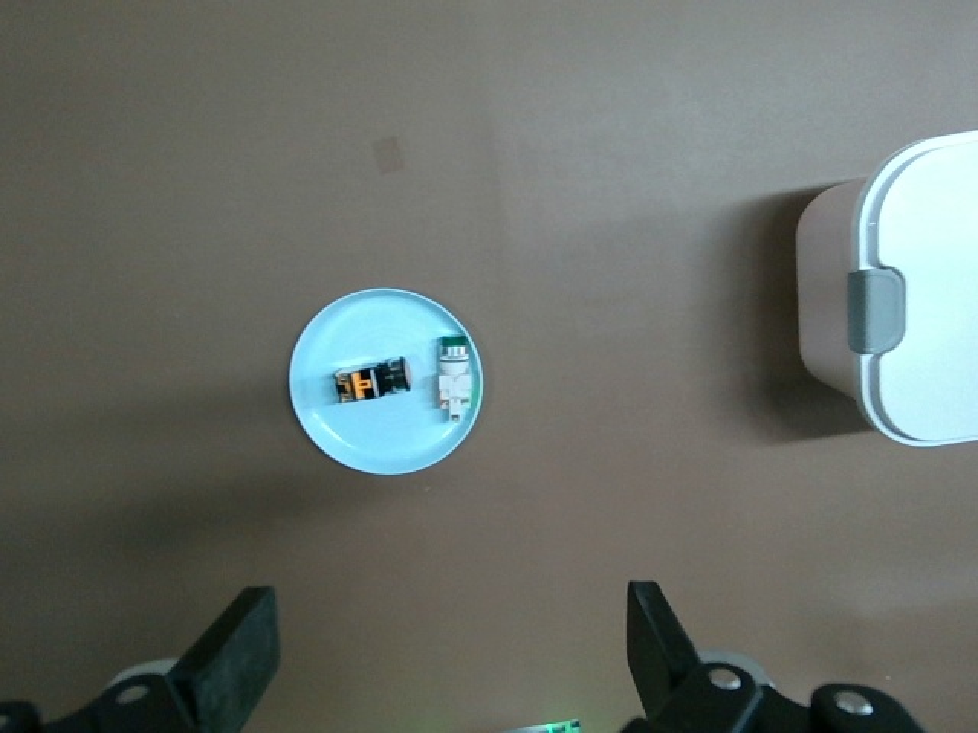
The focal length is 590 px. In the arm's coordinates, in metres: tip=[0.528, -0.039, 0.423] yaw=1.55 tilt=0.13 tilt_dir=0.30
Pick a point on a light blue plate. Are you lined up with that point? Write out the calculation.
Light blue plate: at (391, 434)
Going straight down, the gripper lands at: (464, 348)
Offset right in the picture ≈ -0.076 m
Offset up in the picture ≈ -0.090 m
Picture right, in the arm's axes = (cos(yaw), sin(yaw)) = (cos(1.55), sin(1.55)) = (0.021, 1.000)
Picture up, in the arm's axes = (-sin(yaw), cos(yaw)) = (-1.000, 0.021)
Move = offset right × picture right + offset up × picture up = -0.076 × (0.021, 1.000) + (-0.090) × (-1.000, 0.021) = (0.088, -0.078) m
Goal = tip + move = (0.528, -0.039) + (0.088, -0.078) = (0.616, -0.117) m
Distance to move = √(0.088² + (-0.078)²) = 0.118 m
Lined up (within 0.02 m)? 0.118 ≥ 0.02, so no
